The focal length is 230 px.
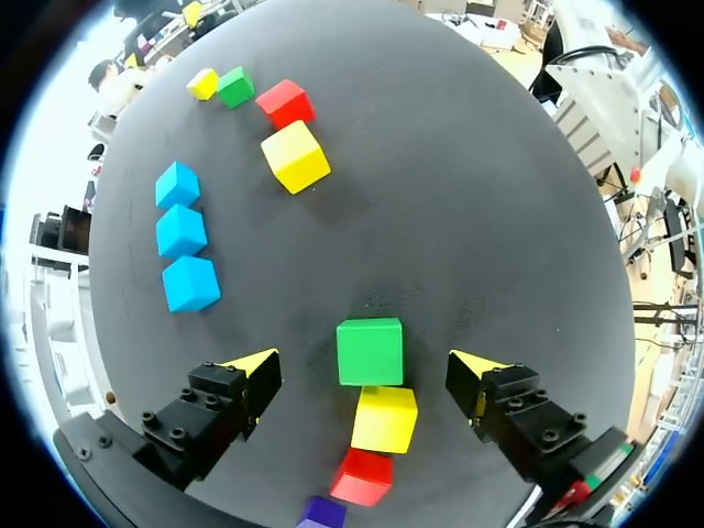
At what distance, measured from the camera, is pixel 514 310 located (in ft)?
0.403

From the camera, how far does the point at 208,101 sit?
0.574ft

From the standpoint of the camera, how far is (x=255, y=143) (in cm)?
15.6

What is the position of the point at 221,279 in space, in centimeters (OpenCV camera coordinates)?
(-10.2, 0.8, 14.6)

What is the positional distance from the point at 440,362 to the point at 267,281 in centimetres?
11.9

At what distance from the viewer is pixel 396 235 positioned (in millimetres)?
136

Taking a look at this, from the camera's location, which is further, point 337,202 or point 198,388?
point 337,202

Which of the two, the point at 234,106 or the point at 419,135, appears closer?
the point at 419,135

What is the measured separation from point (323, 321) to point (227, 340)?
77mm

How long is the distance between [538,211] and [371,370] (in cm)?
15.2

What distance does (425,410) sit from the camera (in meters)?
0.123

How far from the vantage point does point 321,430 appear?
12.7 centimetres

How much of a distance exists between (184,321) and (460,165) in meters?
0.242

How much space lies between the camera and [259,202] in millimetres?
148

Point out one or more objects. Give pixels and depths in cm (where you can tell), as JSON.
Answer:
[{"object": "dark tabletop", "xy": [496, 219], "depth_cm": 13.0}, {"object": "mid yellow cube", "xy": [294, 155], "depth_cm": 11.6}, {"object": "green cube", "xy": [369, 350], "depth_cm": 10.3}, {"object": "purple cube", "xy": [322, 513]}, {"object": "mid red cube", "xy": [285, 101], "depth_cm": 12.2}]

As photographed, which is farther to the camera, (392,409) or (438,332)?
(438,332)

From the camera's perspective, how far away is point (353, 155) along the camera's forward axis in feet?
0.474

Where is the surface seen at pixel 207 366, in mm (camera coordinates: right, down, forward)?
(-61, 38, 70)
